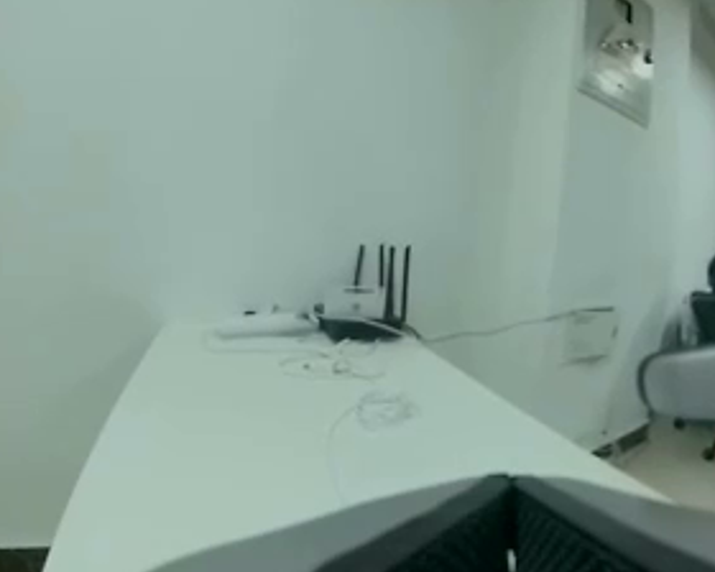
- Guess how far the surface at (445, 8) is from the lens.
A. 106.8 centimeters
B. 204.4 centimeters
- A.
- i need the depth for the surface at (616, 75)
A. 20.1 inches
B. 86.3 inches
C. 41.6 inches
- C.
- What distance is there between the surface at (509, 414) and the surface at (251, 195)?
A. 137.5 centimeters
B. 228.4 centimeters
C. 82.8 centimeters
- C.
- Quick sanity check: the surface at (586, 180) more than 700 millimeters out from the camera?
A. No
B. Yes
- B.
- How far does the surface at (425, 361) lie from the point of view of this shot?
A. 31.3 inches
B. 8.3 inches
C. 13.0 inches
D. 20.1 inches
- A.
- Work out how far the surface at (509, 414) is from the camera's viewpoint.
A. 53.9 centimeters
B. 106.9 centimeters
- A.
